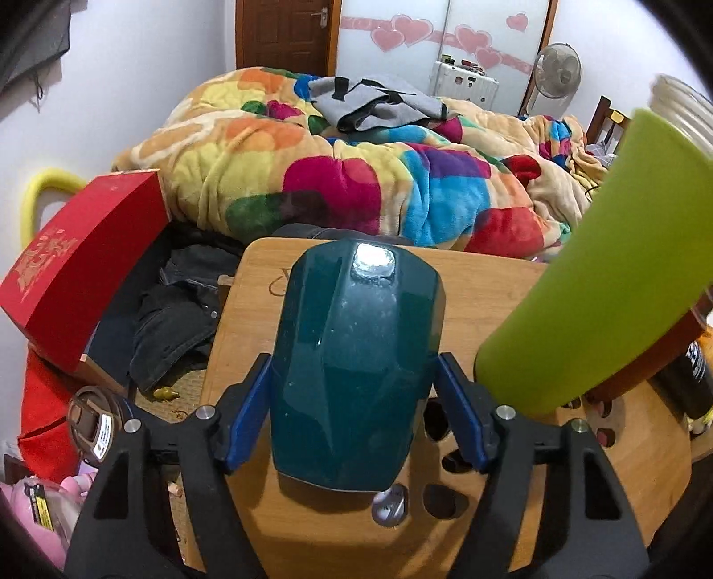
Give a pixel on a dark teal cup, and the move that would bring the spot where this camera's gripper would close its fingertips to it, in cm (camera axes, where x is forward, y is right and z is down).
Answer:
(356, 369), offset (-4.4, 0.0, -0.8)

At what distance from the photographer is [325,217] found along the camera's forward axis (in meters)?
0.35

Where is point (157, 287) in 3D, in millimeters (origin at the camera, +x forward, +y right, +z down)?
(316, -284, -1)

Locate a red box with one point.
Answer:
[84,263]

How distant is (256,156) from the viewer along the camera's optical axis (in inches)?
12.70

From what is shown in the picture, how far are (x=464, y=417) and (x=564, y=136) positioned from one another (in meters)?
1.01

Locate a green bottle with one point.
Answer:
(597, 276)

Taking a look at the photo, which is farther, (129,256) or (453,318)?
(129,256)

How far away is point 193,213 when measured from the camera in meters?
0.34

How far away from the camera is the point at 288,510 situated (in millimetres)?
96

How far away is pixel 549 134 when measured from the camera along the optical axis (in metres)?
0.66

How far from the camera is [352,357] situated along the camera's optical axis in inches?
3.42

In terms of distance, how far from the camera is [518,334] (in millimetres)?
113

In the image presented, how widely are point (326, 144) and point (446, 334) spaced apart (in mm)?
328

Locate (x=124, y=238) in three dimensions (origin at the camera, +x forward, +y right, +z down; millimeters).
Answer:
(244, -287, -61)

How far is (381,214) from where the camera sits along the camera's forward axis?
1.211 feet

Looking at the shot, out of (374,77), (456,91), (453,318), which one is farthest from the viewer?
(456,91)

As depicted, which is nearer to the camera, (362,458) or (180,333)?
(362,458)

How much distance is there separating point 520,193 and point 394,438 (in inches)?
18.99

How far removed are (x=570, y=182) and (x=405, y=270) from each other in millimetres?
605

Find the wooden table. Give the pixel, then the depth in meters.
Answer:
(498, 285), 0.202 meters
